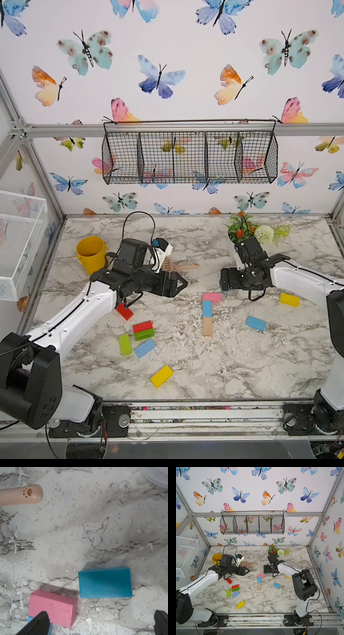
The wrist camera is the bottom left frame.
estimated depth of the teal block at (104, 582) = 13 cm.
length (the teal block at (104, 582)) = 6 cm.
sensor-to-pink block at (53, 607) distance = 15 cm.
